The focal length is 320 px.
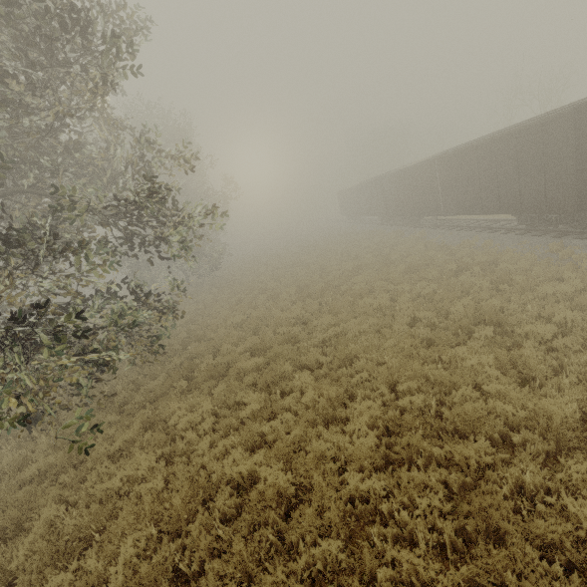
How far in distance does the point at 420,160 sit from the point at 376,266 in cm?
980

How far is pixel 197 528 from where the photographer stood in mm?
4941

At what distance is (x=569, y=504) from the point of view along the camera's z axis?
3843 mm

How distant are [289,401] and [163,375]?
604 centimetres

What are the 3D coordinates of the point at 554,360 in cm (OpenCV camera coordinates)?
(546, 141, 677)

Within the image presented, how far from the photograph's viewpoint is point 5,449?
348 inches

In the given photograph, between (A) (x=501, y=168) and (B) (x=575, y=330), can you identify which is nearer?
(B) (x=575, y=330)

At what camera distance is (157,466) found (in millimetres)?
6724

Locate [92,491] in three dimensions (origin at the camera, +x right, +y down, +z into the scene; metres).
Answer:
(-4.09, 4.03, 6.28)

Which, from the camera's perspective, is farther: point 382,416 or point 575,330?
point 575,330

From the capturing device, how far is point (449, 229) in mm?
21826

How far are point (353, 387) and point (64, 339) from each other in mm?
6550

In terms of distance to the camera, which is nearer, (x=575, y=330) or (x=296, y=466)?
(x=296, y=466)

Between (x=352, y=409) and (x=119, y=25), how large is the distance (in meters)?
10.2

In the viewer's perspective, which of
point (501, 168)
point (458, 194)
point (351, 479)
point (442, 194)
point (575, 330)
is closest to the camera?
point (351, 479)

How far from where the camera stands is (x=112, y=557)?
503 cm

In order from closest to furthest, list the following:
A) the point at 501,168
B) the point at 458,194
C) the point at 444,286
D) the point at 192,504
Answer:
the point at 192,504
the point at 444,286
the point at 501,168
the point at 458,194

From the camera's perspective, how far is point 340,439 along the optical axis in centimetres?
623

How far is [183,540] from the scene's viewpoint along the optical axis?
517 cm

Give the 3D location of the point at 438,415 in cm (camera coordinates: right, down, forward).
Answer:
(302, 255, 668)

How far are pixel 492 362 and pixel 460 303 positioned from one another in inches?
151

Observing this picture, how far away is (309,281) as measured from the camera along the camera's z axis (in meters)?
19.6
